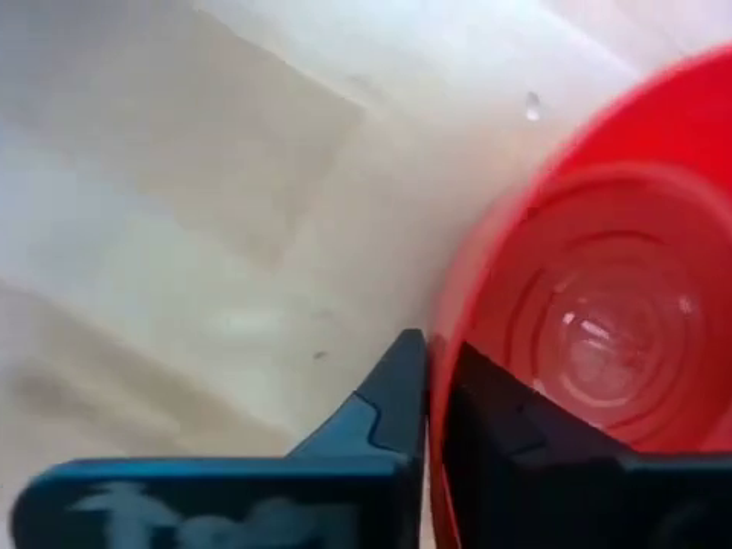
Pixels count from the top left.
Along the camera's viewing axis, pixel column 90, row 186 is 0.12 metres out.
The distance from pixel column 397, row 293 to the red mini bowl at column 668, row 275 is 0.07 metres.
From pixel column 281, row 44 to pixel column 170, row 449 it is 0.10 metres.
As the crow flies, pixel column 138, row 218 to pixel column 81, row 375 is 0.04 metres.
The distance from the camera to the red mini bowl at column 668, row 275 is 0.12 metres.
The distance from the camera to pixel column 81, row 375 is 0.12 metres.
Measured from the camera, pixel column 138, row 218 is 0.12 metres away.
